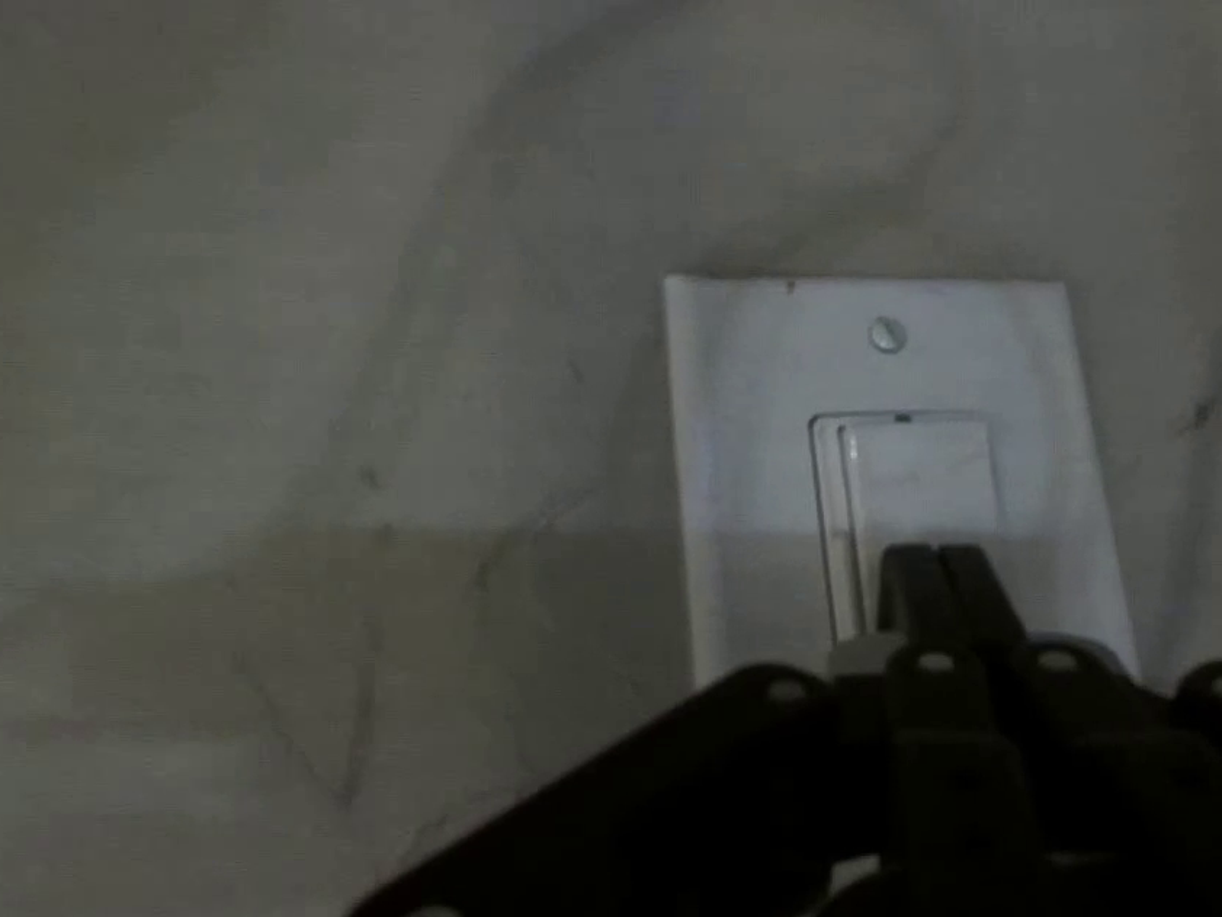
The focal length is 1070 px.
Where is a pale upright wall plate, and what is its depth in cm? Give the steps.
Pixel: (749, 438)
Endpoints: (678, 482), (1099, 465)
Size in the image = √((1099 - 678)² + (482 - 465)²) = 421 px
Physical size ≈ 7.9 cm
Distance from the camera = focal length · physical size / size in the image = 1070 · 7.9 / 421 = 20.1 cm
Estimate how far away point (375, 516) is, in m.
0.171
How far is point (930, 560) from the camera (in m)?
0.161
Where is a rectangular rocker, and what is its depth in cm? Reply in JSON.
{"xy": [927, 474], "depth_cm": 19.0}
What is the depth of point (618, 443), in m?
0.182
